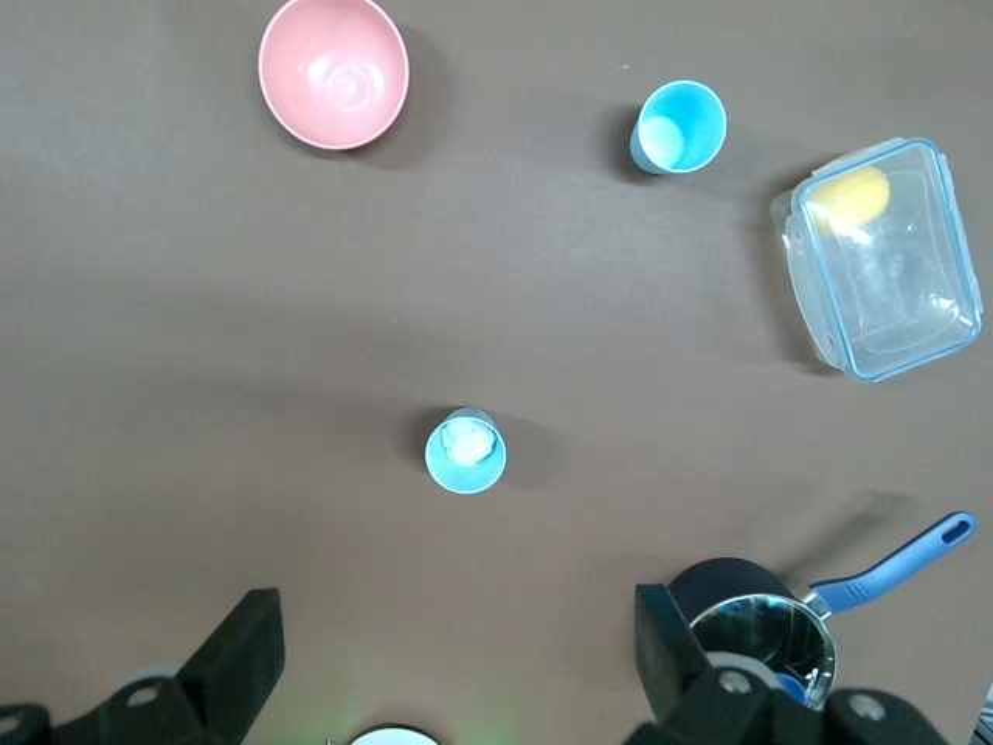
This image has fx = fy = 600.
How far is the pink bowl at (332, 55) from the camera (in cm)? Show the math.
True span ≈ 13.2 cm
Edges: (259, 74), (408, 74)
Apparent span = 408 - 259 = 149 px
Distance from the camera = focal length × true span / apparent span = 600 × 13.2 / 149 = 53.2 cm
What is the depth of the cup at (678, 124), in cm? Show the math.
True span ≈ 8.1 cm
Edges: (678, 81), (678, 173)
Apparent span = 173 - 81 = 92 px
Distance from the camera = focal length × true span / apparent span = 600 × 8.1 / 92 = 52.8 cm
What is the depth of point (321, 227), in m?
0.607
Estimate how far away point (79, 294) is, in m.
0.618
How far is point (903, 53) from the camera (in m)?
0.575
